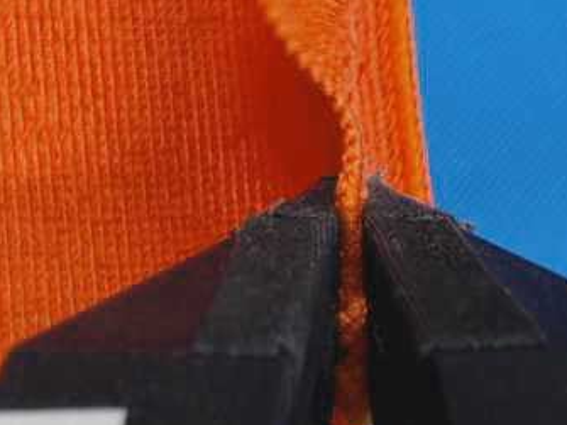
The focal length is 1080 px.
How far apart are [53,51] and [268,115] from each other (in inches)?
1.54

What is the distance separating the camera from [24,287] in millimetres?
186

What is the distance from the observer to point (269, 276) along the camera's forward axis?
0.334ft

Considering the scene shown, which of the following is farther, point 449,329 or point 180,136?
point 180,136

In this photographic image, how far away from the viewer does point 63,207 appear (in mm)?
185

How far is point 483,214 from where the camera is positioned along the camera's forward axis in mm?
198

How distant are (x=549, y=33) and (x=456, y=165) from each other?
0.032 m

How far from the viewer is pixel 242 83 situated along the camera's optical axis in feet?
0.622

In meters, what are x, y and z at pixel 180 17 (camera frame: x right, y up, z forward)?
(-0.018, 0.035, 0.191)

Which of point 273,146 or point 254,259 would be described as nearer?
point 254,259

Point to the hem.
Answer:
(354, 153)

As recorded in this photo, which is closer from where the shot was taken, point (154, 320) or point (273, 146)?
point (154, 320)

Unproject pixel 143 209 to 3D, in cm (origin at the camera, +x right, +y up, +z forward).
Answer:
(-2.5, 0.1, 18.9)

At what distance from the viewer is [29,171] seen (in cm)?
18.1

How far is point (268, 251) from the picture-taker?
0.111 metres

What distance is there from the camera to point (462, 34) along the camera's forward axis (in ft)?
0.651
